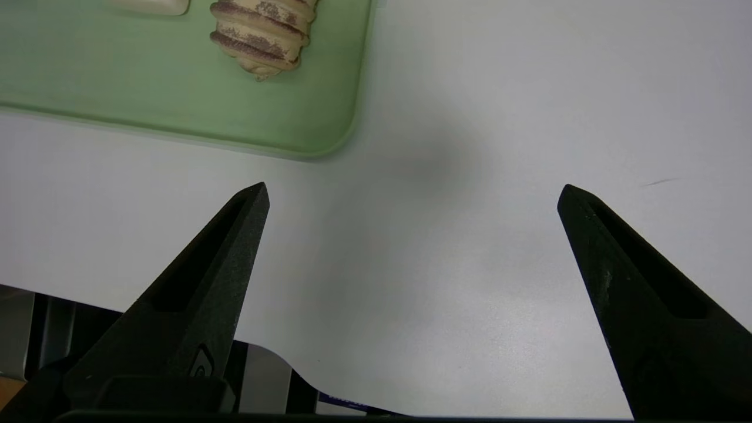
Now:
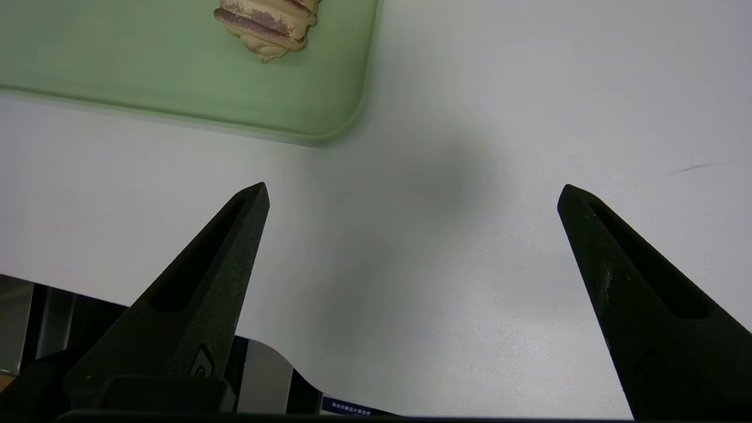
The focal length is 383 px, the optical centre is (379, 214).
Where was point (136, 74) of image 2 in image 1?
[135, 93]
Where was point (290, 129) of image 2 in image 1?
[286, 145]
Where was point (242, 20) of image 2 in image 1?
[238, 44]
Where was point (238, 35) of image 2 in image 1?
[234, 57]
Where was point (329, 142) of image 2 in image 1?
[323, 157]
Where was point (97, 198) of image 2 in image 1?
[100, 212]
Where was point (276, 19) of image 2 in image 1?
[271, 43]
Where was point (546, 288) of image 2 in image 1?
[528, 291]
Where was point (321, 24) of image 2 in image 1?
[313, 43]
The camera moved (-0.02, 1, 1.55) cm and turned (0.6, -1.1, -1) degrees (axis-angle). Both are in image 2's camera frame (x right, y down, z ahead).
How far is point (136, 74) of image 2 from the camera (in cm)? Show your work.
In image 1: (135, 93)
Lens distortion: small
Corrected for the turn = (135, 93) rotated by (-0.6, 1.1, 1) degrees = (148, 95)
Disparity in y = 95 − 74 = 21 px
Pixels from centre = 95 − 214 = -119 px
Depth = (focal length × move down − pixels from centre × move ahead) ÷ disparity = (383 × 1 − (-119) × 1.55) ÷ 21 = (383 − (-184.45)) ÷ 21 = 567.45 ÷ 21 = 27.0 cm
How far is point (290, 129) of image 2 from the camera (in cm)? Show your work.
In image 1: (286, 145)
Lens distortion: small
Corrected for the turn = (286, 145) rotated by (-0.6, 1.1, 1) degrees = (295, 148)
Disparity in y = 148 − 129 = 19 px
Pixels from centre = 148 − 214 = -66 px
Depth = (focal length × move down − pixels from centre × move ahead) ÷ disparity = (383 × 1 − (-66) × 1.55) ÷ 19 = (383 − (-102.3)) ÷ 19 = 485.3 ÷ 19 = 25.5 cm
